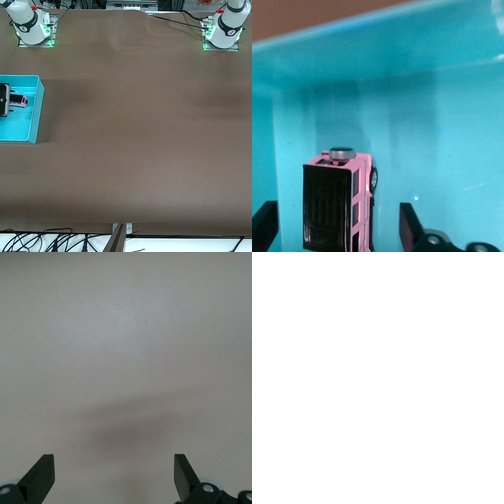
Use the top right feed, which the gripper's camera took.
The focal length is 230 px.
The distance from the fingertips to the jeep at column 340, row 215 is one centimetre.
